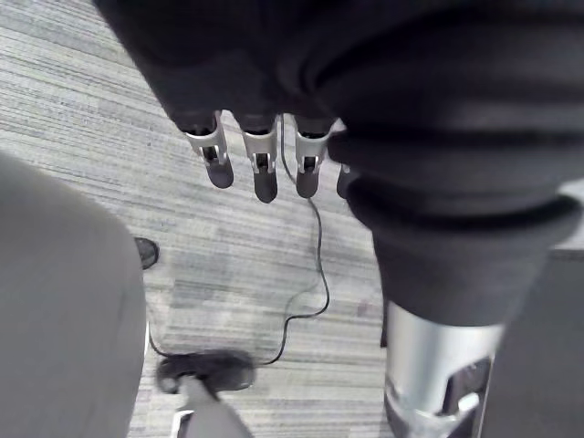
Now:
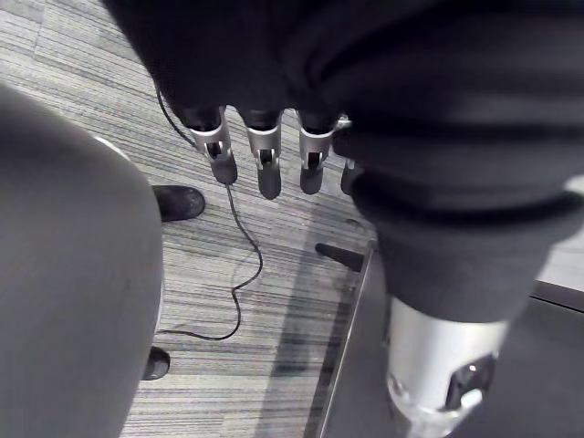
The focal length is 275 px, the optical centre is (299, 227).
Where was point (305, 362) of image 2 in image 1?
hidden
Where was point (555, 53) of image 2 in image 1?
on the gripper
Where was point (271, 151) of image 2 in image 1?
on the gripper
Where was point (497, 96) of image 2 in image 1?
on the gripper
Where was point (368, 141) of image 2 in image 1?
on the gripper
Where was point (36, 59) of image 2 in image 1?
hidden
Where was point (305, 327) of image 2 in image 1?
hidden
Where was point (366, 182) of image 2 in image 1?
on the gripper
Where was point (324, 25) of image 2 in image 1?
on the gripper
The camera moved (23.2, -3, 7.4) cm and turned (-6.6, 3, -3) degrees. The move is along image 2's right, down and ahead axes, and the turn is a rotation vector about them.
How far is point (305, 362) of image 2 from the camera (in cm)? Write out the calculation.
In image 1: hidden, so can't triangulate
Depth ≈ 73.2 cm
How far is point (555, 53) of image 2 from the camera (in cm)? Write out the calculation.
In image 1: it moves with the camera, so can't triangulate
Depth ≈ 4.5 cm
